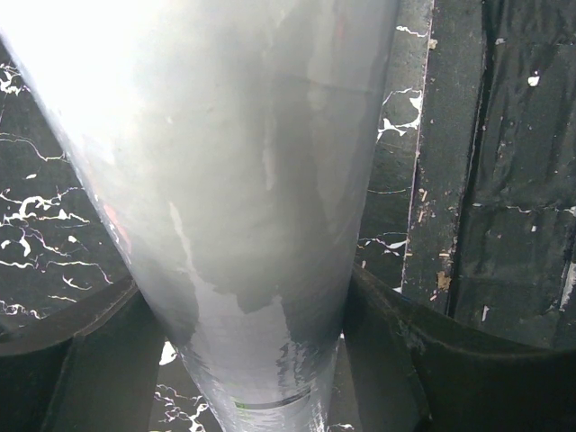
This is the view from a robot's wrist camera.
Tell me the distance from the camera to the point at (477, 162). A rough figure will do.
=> approx. 10 inches
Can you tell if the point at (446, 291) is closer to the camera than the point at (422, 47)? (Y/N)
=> N
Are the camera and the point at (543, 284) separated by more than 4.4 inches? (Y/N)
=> Y
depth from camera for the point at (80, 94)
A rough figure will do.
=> approx. 2 inches
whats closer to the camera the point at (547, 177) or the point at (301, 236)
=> the point at (301, 236)
